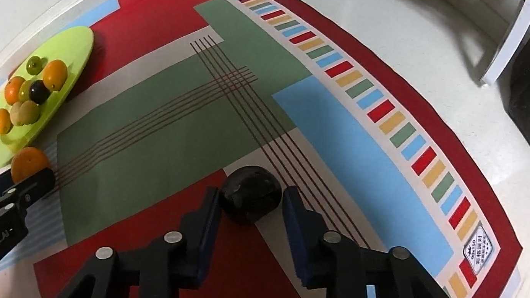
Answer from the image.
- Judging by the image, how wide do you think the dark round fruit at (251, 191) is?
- 3.0 centimeters
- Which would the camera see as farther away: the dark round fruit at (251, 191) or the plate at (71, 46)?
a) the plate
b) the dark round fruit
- a)
